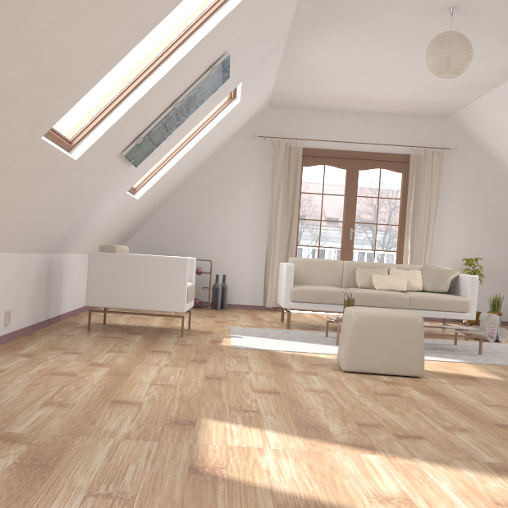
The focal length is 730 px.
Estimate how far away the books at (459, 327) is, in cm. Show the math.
Edges: (438, 326), (475, 328)
Actual size ≈ 31.1 cm
Size in pixels = sqrt((475 - 438)^2 + (328 - 326)^2) = 37 px
Distance = focal length * actual size / size in pixels = 730 * 31.1 / 37 = 613.6 cm
